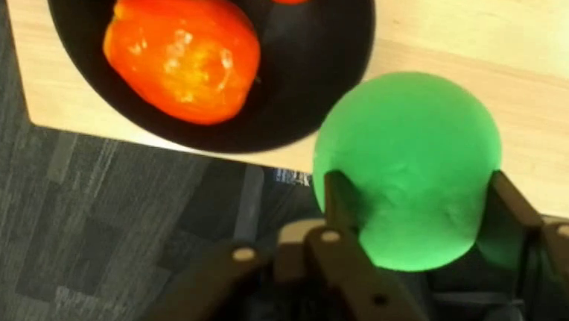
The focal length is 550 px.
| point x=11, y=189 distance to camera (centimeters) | 173 |
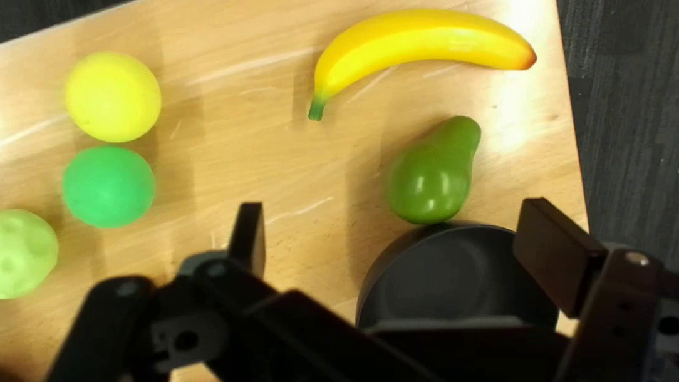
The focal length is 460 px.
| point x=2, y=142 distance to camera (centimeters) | 34 |
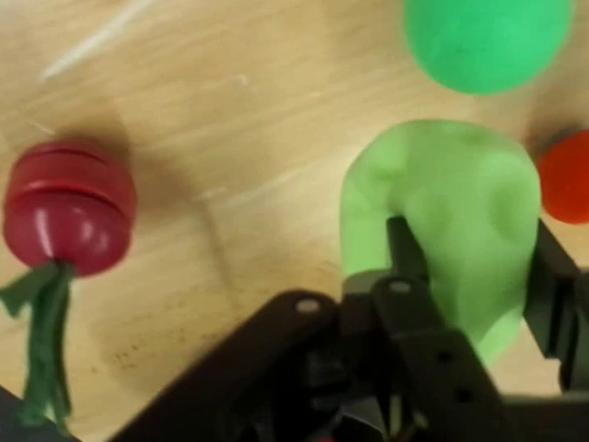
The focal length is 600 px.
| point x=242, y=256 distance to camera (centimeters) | 32 |
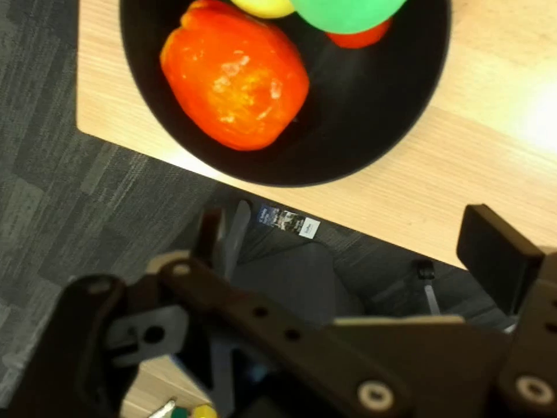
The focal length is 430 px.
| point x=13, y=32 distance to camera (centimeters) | 126 |
